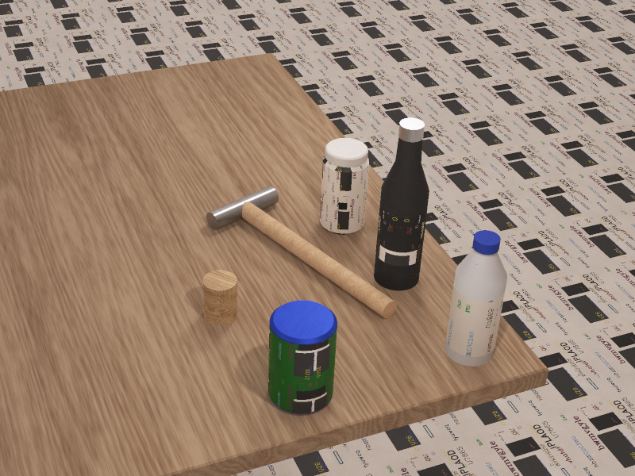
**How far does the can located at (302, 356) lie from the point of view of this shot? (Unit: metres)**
Around 1.11 m.

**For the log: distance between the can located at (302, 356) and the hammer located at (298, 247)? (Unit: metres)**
Around 0.30 m.

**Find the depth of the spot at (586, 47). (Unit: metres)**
Around 3.90 m.

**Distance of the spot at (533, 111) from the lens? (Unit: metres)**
Around 3.46 m.

